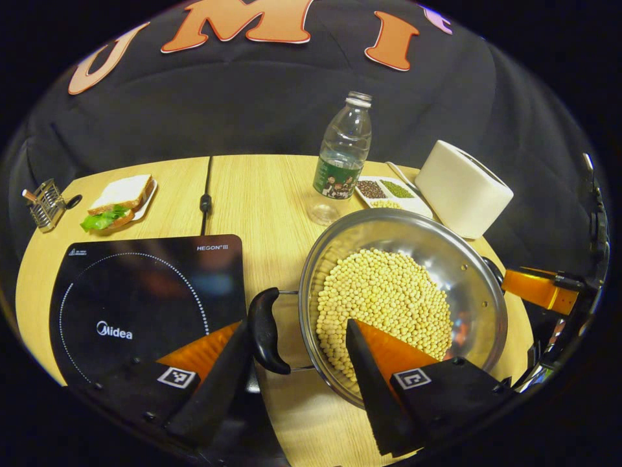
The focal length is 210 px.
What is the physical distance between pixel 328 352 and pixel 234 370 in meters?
0.106

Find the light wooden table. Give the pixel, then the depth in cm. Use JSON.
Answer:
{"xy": [263, 194], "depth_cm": 33.1}

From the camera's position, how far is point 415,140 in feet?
1.782

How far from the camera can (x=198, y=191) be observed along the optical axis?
30.0 cm

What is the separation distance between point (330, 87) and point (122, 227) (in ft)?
1.719

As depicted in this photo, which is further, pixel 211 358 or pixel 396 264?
pixel 396 264

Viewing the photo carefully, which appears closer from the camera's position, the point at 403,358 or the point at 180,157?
the point at 403,358

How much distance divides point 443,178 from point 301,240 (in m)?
0.362

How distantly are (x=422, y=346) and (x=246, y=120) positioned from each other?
0.557 meters

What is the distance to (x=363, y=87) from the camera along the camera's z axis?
0.378 meters

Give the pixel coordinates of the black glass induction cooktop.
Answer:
(141, 305)

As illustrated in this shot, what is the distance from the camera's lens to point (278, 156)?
1.442 ft

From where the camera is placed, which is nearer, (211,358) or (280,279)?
(211,358)

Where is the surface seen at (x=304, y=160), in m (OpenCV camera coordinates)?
(-0.012, -0.190, 0.447)

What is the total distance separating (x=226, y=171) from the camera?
360mm

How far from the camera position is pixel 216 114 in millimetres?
349

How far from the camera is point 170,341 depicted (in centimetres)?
11.6

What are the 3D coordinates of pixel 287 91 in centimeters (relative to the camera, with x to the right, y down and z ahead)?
(-4.5, -35.7, 35.5)

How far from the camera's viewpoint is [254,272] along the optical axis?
9.23 inches
